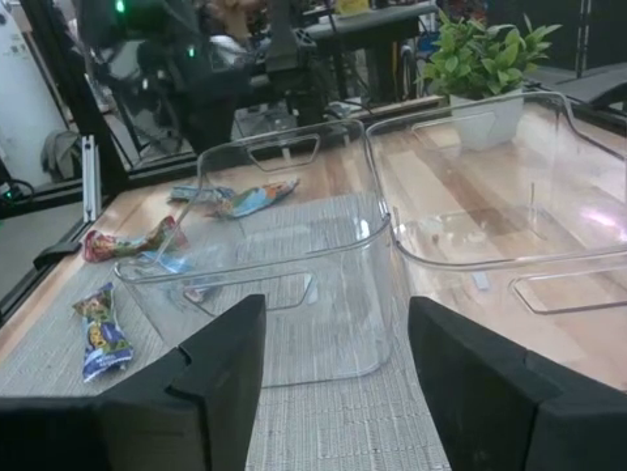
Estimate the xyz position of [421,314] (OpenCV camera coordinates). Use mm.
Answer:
(25, 18, 98)

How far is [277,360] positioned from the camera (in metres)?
0.321

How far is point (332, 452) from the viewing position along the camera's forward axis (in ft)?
0.817

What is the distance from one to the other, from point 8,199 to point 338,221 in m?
0.650

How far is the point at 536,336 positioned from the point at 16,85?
416.4 cm

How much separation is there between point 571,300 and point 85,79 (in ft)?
2.342

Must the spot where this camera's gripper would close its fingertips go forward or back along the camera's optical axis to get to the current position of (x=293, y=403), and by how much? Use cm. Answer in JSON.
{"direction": "forward", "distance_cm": 17.4}

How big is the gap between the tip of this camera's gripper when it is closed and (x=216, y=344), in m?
0.042

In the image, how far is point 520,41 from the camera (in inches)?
18.91

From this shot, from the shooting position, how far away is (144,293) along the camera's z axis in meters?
0.244

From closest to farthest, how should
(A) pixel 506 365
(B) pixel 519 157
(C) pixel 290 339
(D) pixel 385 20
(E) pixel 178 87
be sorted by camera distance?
(A) pixel 506 365
(C) pixel 290 339
(E) pixel 178 87
(B) pixel 519 157
(D) pixel 385 20

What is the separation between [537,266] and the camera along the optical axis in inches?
10.22

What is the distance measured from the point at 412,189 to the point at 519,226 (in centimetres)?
14.6

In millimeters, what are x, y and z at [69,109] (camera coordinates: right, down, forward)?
(-394, -204, 669)

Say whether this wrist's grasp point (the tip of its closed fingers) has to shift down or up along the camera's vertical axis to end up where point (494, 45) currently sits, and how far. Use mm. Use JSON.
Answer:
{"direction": "up", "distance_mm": 238}

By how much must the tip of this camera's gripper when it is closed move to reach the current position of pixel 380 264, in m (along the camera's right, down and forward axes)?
(0.036, -0.001, 0.160)

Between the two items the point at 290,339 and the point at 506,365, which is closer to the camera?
the point at 506,365

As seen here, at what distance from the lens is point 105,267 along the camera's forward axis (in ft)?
1.652

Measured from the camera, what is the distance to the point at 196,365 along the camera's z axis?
0.067m

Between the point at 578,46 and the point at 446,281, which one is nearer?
the point at 446,281

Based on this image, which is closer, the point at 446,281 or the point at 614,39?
the point at 446,281

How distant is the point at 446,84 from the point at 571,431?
565 millimetres

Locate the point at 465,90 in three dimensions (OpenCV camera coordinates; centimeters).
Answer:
(19.4, -18.4, 54.9)

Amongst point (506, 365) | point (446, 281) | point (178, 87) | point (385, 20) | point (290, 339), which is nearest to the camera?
point (506, 365)

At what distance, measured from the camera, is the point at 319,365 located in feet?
0.998

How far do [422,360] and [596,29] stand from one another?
440.5cm

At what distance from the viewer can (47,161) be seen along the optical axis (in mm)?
3618
